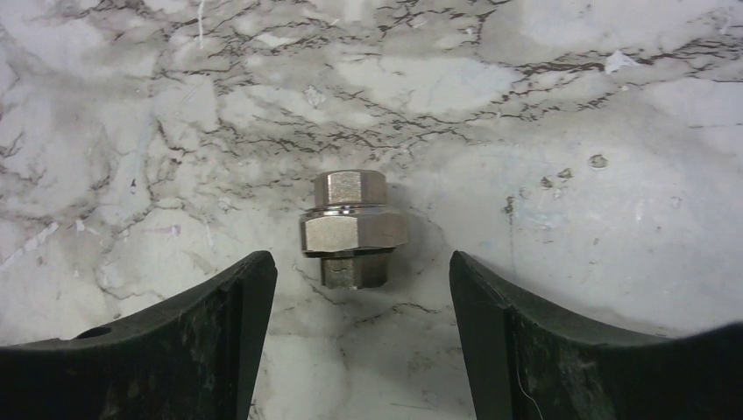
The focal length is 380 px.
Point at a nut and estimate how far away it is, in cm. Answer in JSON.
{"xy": [344, 187], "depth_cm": 13.6}
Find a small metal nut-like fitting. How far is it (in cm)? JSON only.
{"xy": [351, 227], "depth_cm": 12.5}
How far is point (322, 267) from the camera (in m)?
0.138
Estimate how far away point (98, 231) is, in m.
0.212
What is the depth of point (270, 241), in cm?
17.9
